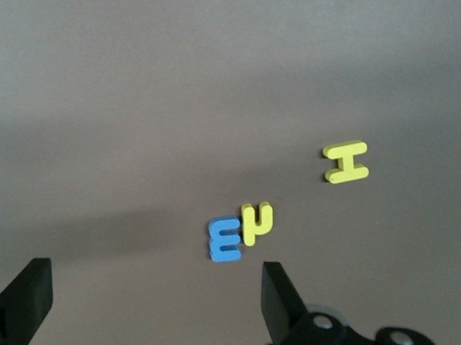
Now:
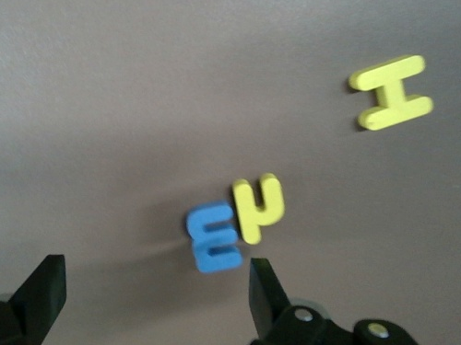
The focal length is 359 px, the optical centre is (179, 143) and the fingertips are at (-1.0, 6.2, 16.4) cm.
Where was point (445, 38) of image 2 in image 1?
[380, 133]
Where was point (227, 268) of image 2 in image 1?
[230, 260]
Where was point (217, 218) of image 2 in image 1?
[229, 227]
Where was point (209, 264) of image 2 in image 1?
[219, 256]
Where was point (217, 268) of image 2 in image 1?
[224, 259]
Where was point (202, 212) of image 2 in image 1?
[220, 222]
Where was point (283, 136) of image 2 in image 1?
[277, 179]
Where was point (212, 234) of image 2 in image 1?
[224, 237]
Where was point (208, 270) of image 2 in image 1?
[218, 260]
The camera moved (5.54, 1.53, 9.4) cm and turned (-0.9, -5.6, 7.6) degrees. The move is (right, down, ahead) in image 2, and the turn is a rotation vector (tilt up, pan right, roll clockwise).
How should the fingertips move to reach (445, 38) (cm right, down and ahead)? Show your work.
In image 1: (380, 133)
Lens distortion: small
Corrected for the turn = (380, 133) rotated by (0.9, 5.6, -7.6) degrees = (425, 96)
Shift in y = 96 - 38 = 58 px
Pixels from centre = 96 - 143 = -47 px
Depth = (focal length × move down - pixels from centre × move ahead) / shift = (359 × 1.53 - (-47) × 9.4) / 58 = (549.27 - (-441.8)) / 58 = 991.07 / 58 = 17.1 cm
Right of the camera ≈ 12.8 cm
Down from the camera ≈ -5.1 cm
From the fingertips = (right, down, depth) - fingertips = (12.8, -5.1, 17.1) - (-1.0, 6.2, 16.4) = (13.8, -11.3, 0.7) cm
If I closed now, would that point be between the fingertips? no
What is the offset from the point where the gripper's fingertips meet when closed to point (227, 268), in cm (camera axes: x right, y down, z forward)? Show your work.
In image 1: (230, 260)
Lens distortion: small
Corrected for the turn = (230, 260) rotated by (0.9, 5.6, -7.6) degrees = (281, 246)
Shift in x = 281 - 227 = 54 px
Pixels from centre = 281 - 179 = 102 px
Depth = (focal length × move right - pixels from centre × move ahead) / shift = (359 × 5.54 - 102 × 9.4) / 54 = (1988.86 - 958.8) / 54 = 1030.06 / 54 = 19.1 cm
Right of the camera = (x - centre x) × depth / focal length = (227 - 179) × 19.1 / 359 = 2.6 cm
Down from the camera = (y - centre y) × depth / focal length = (268 - 143) × 19.1 / 359 = 6.7 cm
From the fingertips = (right, down, depth) - fingertips = (2.6, 6.7, 19.1) - (-1.0, 6.2, 16.4) = (3.6, 0.5, 2.7) cm
If I closed now, would that point be between the fingertips? no
